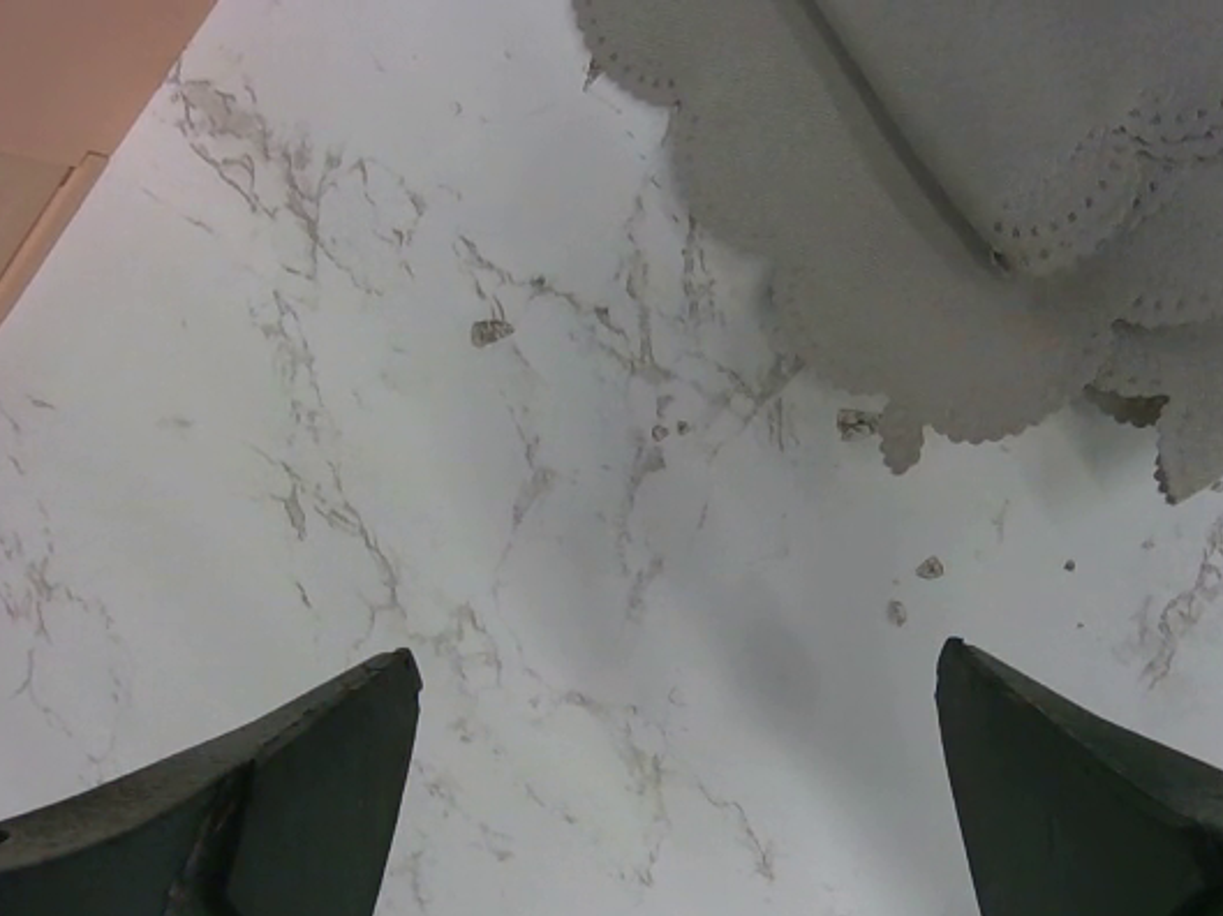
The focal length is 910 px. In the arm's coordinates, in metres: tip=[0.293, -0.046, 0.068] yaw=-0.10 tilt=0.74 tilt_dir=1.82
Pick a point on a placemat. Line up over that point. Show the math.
Placemat: at (902, 209)
Going straight down, the gripper lands at: (753, 597)
Gap right in the picture ≈ 0.030 m
Gap up in the picture ≈ 0.078 m
Picture right, in the arm's axes = (cos(yaw), sin(yaw)) = (cos(-0.10), sin(-0.10)) = (0.995, -0.100)
Picture up, in the arm's axes = (-sin(yaw), cos(yaw)) = (0.100, 0.995)
Move = gap right × picture right + gap up × picture up = 0.030 × (0.995, -0.100) + 0.078 × (0.100, 0.995) = (0.038, 0.075) m
New position = tip + move = (0.293, -0.046) + (0.038, 0.075) = (0.331, 0.029) m
Length of the move = √(0.038² + 0.075²) = 0.084 m
Lined up to begin with (within 0.02 m)? 0.084 ≥ 0.02, so no
